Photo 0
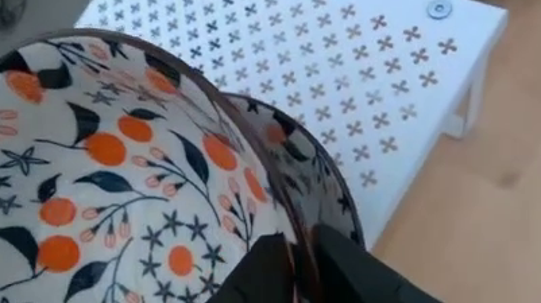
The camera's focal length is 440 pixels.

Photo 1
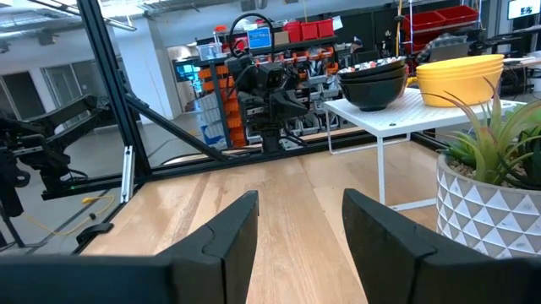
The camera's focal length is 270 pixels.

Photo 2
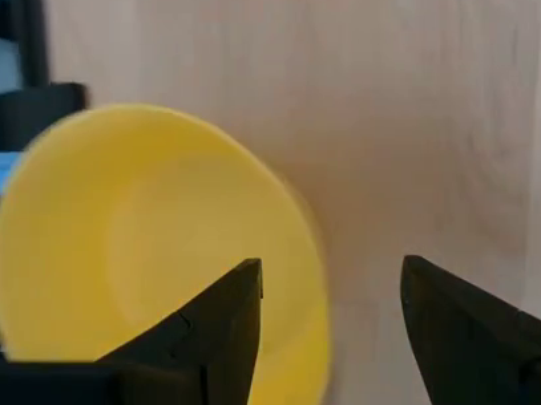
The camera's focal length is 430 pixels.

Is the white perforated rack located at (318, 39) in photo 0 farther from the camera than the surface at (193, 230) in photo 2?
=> yes
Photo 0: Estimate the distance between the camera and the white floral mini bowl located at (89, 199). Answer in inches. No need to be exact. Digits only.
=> 6
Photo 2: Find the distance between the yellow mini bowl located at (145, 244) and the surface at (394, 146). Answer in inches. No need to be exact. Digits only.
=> 4
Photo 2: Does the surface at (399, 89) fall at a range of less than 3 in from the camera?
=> no
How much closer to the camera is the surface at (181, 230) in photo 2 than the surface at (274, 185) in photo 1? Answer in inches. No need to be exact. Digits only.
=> 17
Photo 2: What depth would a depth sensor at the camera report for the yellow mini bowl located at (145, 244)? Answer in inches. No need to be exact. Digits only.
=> 7
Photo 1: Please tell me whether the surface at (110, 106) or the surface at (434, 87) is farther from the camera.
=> surface at (110, 106)
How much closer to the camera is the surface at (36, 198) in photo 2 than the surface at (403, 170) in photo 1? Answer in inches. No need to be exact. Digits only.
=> 16
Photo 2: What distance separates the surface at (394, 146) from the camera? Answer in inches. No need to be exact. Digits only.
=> 6
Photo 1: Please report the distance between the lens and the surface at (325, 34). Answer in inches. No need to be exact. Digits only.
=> 104
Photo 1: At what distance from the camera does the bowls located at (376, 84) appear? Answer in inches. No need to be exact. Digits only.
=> 18
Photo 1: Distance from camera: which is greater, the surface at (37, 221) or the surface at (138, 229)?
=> surface at (37, 221)
